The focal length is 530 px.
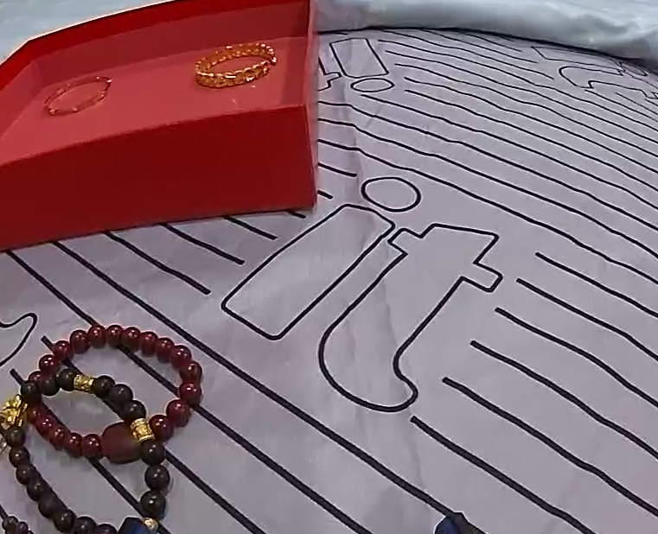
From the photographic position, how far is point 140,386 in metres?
0.17

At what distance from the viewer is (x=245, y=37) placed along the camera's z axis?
0.40 m

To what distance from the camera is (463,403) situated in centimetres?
16.1

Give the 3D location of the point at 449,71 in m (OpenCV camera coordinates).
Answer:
(0.080, -0.134, 0.337)

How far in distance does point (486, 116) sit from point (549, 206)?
8.5 cm

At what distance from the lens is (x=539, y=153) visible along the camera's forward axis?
0.26 meters

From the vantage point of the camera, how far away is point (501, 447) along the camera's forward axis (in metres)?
0.15

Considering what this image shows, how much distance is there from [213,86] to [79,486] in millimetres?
273

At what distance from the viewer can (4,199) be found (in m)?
0.21

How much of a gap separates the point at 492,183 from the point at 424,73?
12.9 centimetres

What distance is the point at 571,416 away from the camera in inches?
6.06

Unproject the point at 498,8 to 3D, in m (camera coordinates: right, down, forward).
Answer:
(0.132, -0.211, 0.375)

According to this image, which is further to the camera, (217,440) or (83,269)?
(83,269)

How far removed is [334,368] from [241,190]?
0.09 m

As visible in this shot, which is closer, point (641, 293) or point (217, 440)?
point (217, 440)

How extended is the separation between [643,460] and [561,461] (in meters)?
0.03

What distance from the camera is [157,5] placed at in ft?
1.23

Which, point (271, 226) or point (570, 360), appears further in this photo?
point (271, 226)

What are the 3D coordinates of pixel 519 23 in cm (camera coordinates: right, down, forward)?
(14.9, -20.0, 37.6)

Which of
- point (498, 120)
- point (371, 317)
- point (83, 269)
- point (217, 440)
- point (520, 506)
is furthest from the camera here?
point (498, 120)

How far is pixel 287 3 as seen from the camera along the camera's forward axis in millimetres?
380

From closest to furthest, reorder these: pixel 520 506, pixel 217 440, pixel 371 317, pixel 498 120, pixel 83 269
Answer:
pixel 520 506 < pixel 217 440 < pixel 371 317 < pixel 83 269 < pixel 498 120

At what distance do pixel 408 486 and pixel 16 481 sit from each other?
131 mm
